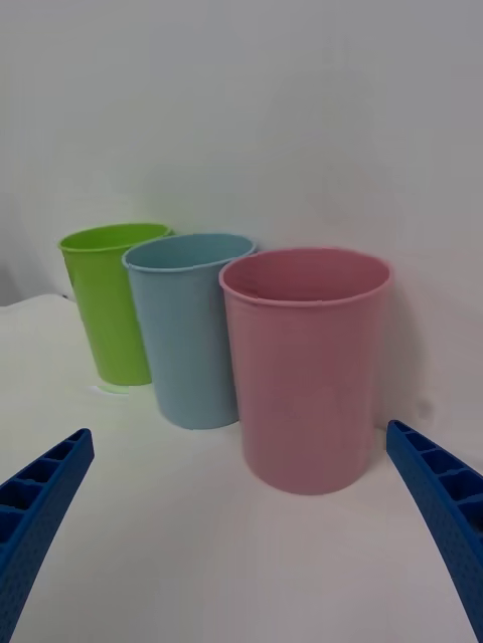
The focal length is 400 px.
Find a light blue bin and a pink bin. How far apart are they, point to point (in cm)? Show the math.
Light blue bin: pixel (178, 297), depth ≈ 42.8 cm
Pink bin: pixel (304, 345), depth ≈ 32.7 cm
Difference in the image plane ≈ 12.7 cm
Depth difference = 42.8 - 32.7 = 10.1 cm
Distance = √(difference in the image plane² + depth difference²) = √(12.7² + 10.1²) = 16.2 cm
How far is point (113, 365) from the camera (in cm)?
60.1
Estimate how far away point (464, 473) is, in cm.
10.6
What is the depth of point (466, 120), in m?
0.325
